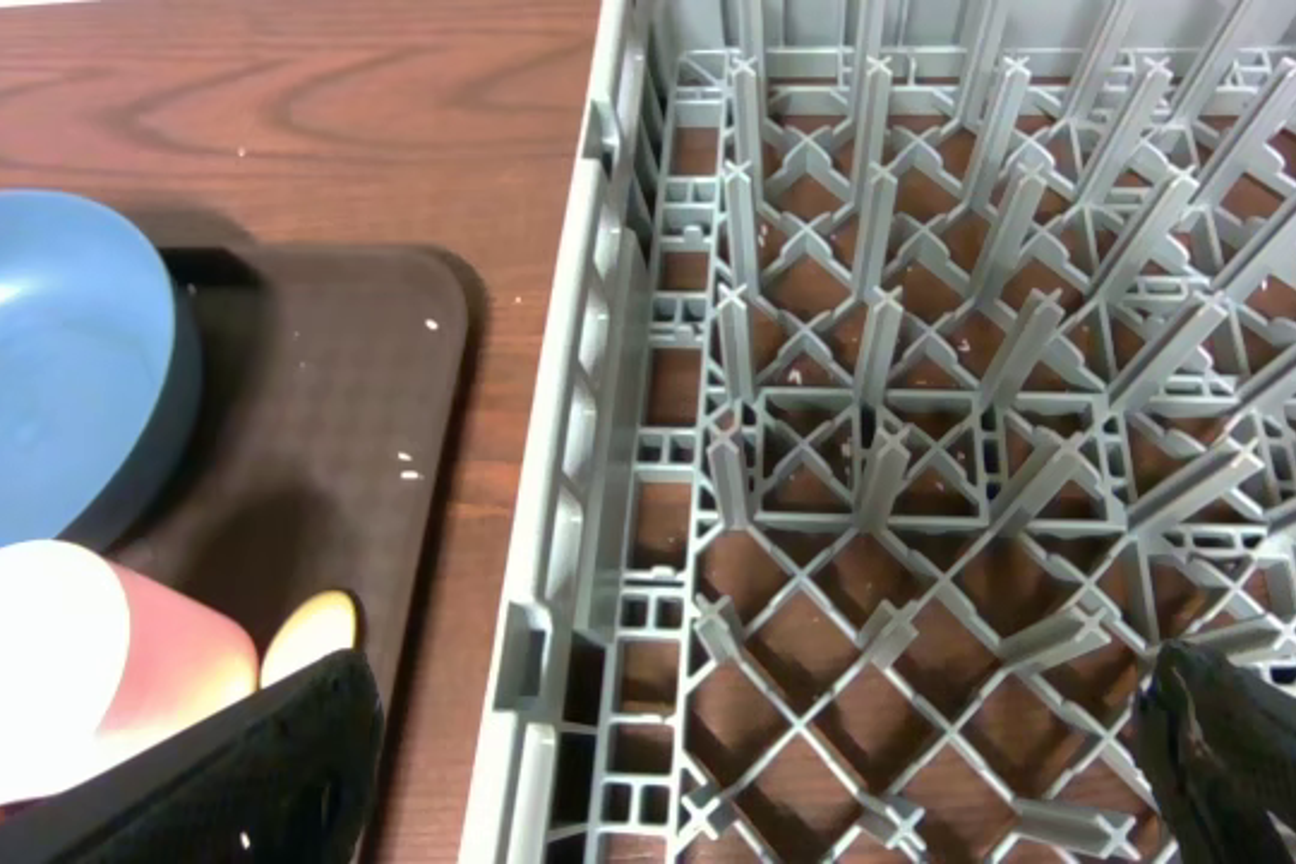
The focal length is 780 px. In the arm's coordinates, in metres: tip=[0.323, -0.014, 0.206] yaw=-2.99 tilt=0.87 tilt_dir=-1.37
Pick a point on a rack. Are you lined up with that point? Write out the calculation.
Rack: at (949, 361)
Where the gripper would land if it went straight down: (779, 770)
Error right in the image: about 0.073 m
Error up in the image: about 0.159 m
Image right, in the arm's axes = (cos(yaw), sin(yaw)) = (cos(-2.99), sin(-2.99)) = (-0.989, -0.151)
Image up, in the arm's axes = (-sin(yaw), cos(yaw)) = (0.151, -0.989)
Move = error right * image right + error up * image up = 0.073 * (-0.989, -0.151) + 0.159 * (0.151, -0.989) = (-0.048, -0.168) m
Target = tip + move = (0.323, -0.014) + (-0.048, -0.168) = (0.275, -0.182) m
Distance to move = sqrt((-0.048)^2 + (-0.168)^2) = 0.175 m
Lined up (within 0.02 m)? 0.175 >= 0.02, so no
